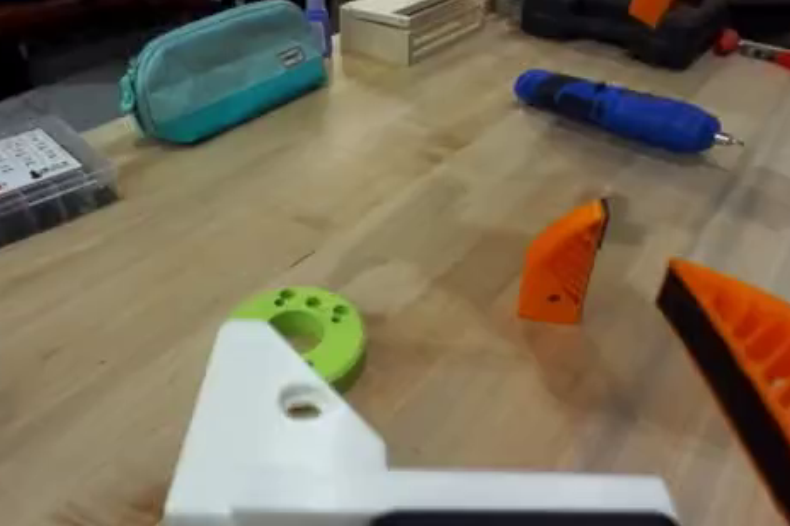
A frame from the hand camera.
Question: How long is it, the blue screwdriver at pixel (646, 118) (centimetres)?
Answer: about 23.0cm

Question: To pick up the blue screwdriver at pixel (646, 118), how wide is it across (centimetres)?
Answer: about 4.2cm

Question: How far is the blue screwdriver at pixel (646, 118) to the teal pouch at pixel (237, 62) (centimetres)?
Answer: about 40.9cm

